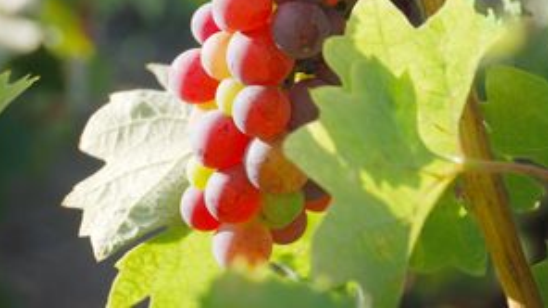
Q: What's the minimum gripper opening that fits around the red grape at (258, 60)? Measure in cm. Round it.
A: 2
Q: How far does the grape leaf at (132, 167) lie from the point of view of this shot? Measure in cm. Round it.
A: 68
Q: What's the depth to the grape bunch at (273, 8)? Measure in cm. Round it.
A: 65
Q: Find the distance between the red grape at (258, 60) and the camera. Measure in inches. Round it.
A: 25
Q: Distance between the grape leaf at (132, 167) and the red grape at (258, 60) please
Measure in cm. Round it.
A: 6
